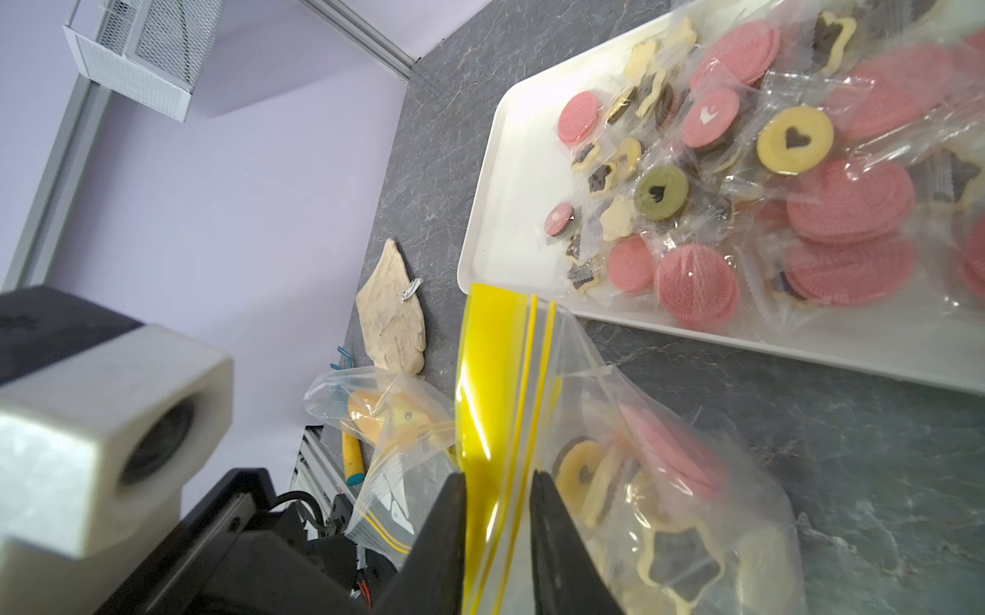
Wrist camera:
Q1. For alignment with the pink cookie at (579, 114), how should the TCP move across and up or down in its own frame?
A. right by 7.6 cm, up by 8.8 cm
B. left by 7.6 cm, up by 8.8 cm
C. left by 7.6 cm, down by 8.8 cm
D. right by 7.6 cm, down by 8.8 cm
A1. A

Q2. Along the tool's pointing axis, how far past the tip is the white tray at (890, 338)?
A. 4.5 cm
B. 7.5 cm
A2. B

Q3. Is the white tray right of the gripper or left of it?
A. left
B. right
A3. B

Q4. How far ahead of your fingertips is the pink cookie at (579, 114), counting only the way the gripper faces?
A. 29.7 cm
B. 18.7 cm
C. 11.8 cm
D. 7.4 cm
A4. A

